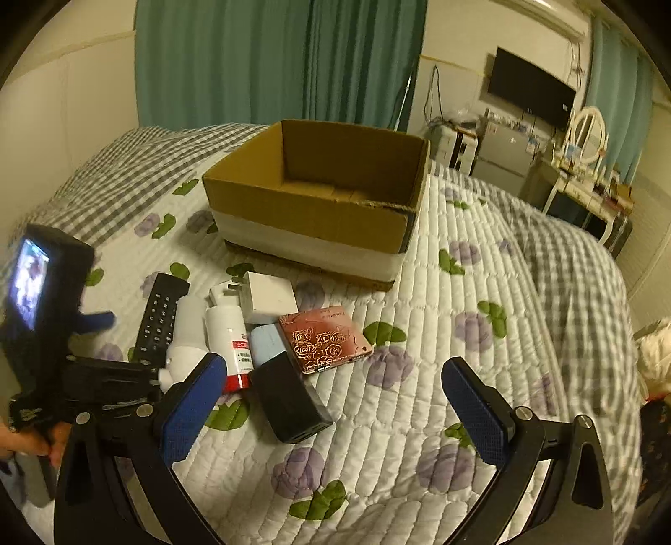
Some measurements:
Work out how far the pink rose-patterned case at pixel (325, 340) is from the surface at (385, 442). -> 10.7 centimetres
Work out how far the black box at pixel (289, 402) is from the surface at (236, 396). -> 6.4 centimetres
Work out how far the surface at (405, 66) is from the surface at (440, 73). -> 30.0 centimetres
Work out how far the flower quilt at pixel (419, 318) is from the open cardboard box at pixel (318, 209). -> 14.9 centimetres
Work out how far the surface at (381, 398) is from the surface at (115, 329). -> 28.7 centimetres
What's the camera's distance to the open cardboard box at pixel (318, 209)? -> 21.5 centimetres
